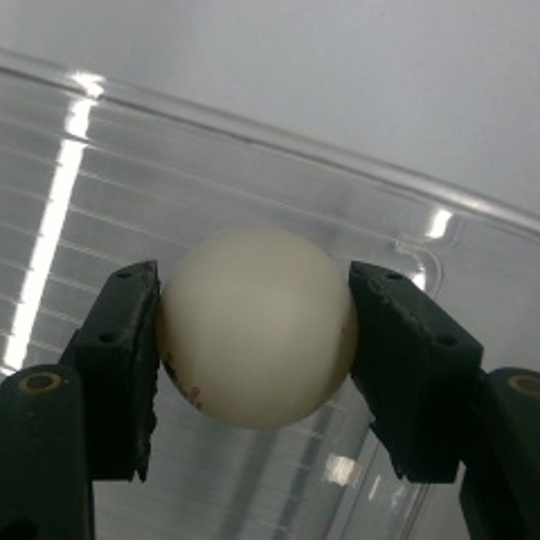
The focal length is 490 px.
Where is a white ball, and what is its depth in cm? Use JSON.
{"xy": [255, 311], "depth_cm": 7.9}
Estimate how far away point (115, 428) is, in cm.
7.4
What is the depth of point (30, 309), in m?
0.15
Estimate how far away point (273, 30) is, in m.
0.14
